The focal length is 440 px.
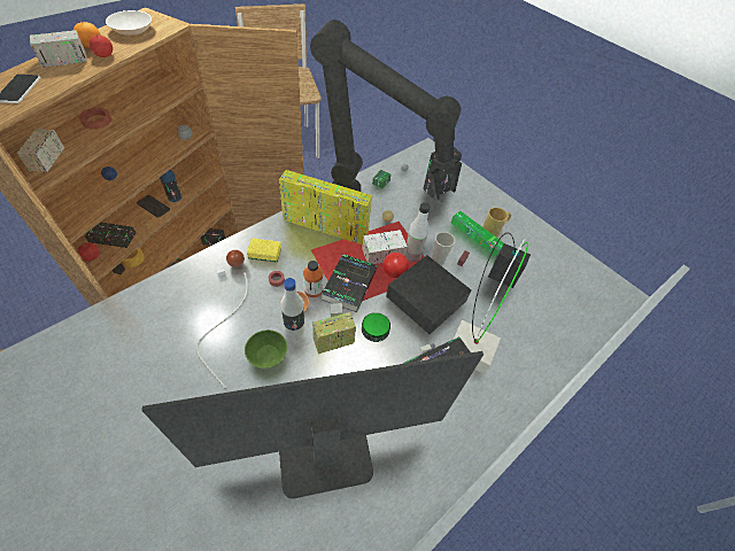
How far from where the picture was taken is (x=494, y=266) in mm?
1424

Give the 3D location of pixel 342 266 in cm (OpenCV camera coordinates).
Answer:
(-7.9, -2.8, 140.9)

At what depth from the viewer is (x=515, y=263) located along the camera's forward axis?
1371 mm

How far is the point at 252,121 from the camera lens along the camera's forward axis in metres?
2.034

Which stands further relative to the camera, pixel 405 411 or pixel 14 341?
pixel 14 341

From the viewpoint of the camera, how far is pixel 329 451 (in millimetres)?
971

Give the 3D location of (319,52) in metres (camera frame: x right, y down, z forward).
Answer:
(-0.133, -0.621, 1.224)

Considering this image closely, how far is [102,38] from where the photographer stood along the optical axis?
1468 mm

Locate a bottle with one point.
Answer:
[418, 234]

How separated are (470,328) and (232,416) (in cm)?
74.5

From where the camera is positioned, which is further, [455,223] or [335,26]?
[455,223]

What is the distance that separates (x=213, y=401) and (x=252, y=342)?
21.21 inches

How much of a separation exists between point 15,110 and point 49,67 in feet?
0.818

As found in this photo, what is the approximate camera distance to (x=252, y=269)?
141.9 cm

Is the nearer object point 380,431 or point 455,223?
point 380,431

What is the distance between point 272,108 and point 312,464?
1550mm

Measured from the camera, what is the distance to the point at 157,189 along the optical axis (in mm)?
2150

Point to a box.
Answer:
(333, 332)

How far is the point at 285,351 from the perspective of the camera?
122.0 cm
